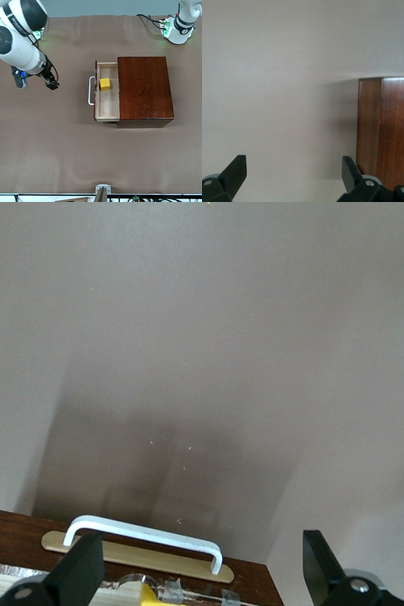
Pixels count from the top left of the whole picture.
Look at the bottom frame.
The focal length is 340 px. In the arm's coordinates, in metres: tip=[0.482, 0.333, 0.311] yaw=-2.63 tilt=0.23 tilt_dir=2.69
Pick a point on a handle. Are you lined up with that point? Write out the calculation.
Handle: pixel (144, 533)
Spot straight below the gripper: (183, 390)
Error right in the image ≈ -0.051 m
Error up in the image ≈ -0.113 m
Image right, in the arm's axes = (cos(yaw), sin(yaw)) = (cos(-2.63), sin(-2.63)) = (-0.872, -0.490)
Image up, in the arm's axes = (-sin(yaw), cos(yaw)) = (0.490, -0.872)
Move = error right × image right + error up × image up = -0.051 × (-0.872, -0.490) + (-0.113) × (0.490, -0.872) = (-0.011, 0.124) m
New position = tip + move = (0.482, 0.333) + (-0.011, 0.124) = (0.471, 0.457) m
Distance to move = √((-0.011)² + 0.124²) = 0.124 m
Lined up (within 0.02 m)? 0.124 ≥ 0.02, so no
